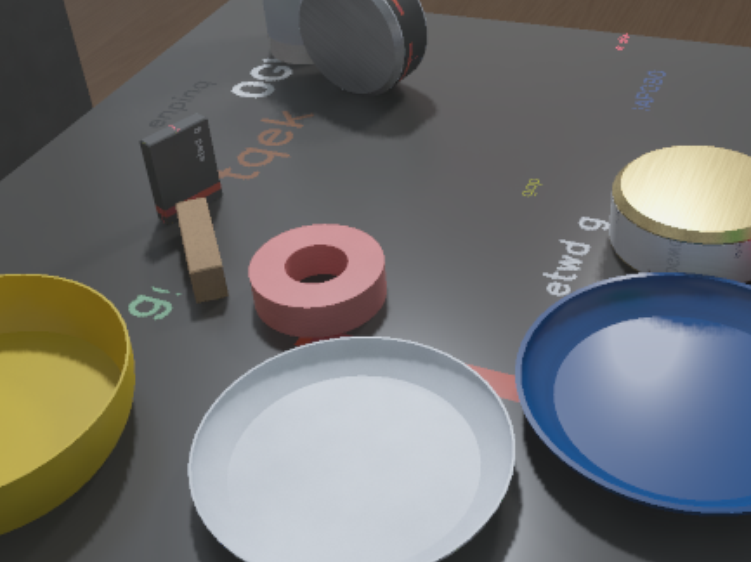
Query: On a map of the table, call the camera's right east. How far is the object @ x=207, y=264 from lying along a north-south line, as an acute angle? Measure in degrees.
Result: 12 degrees.
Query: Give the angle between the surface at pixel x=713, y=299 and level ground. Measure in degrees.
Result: 40 degrees.
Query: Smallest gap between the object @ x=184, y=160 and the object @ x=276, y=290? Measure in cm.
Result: 7.8 cm.
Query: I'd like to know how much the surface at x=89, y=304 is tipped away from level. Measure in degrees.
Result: 85 degrees.
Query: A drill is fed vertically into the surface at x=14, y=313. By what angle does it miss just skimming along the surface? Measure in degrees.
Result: 18 degrees.
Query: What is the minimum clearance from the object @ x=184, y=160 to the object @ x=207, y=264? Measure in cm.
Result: 1.2 cm.
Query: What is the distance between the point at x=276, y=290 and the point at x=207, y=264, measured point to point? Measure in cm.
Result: 4.3 cm.
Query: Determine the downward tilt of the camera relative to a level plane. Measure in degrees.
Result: 38 degrees.
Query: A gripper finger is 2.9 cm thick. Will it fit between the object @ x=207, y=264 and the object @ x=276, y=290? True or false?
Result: False.
